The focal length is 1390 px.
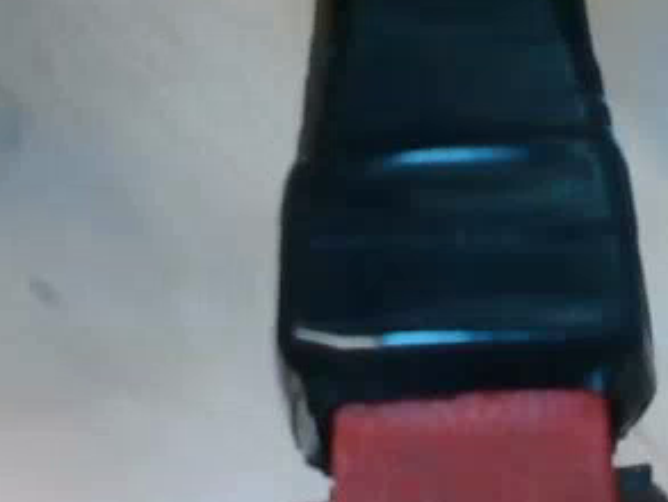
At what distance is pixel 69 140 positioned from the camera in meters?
0.321

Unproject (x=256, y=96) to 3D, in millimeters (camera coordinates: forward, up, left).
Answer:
(326, 36, 18)

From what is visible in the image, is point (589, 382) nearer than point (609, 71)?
Yes

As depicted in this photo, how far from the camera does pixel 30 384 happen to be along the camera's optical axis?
0.982ft

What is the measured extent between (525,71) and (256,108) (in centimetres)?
21.8

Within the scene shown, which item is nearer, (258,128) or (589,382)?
(589,382)

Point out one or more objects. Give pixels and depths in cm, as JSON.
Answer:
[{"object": "dark handle", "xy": [441, 49], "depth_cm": 11.1}]

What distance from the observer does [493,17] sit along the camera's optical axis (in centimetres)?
11.3

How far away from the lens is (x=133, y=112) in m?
0.324

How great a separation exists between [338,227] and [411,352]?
0.012 metres

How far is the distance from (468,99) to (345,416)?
2.7 centimetres

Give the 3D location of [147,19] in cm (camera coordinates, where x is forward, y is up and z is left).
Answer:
(33.3, 5.4, 4.4)

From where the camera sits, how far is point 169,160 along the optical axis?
319mm

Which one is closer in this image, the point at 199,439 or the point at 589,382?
the point at 589,382

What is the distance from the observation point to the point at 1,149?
320mm

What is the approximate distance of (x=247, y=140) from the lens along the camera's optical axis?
1.055ft

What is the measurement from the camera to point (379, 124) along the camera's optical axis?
0.108 metres
